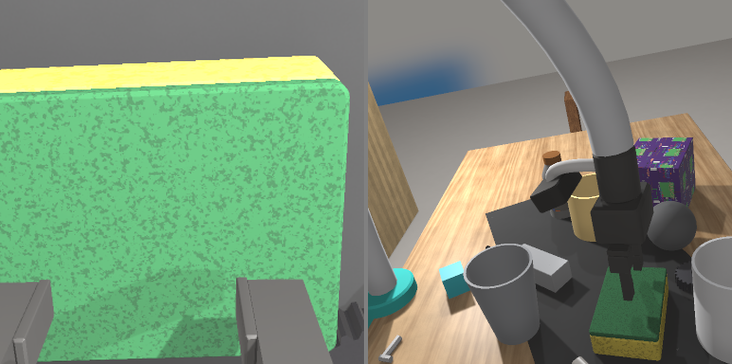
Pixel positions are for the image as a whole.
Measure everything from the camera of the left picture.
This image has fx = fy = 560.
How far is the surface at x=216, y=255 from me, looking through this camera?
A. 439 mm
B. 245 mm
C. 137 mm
C.

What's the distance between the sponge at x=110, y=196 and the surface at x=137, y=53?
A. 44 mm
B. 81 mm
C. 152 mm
A.

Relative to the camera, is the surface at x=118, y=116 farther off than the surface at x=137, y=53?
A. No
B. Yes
A.

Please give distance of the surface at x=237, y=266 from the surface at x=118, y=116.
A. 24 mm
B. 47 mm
B.

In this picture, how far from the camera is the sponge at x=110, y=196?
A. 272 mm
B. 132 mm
B.

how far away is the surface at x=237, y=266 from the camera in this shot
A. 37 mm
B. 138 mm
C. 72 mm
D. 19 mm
B.

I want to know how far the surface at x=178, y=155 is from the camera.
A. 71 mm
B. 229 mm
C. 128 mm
C.

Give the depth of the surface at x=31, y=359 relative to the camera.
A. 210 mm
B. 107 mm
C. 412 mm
B.

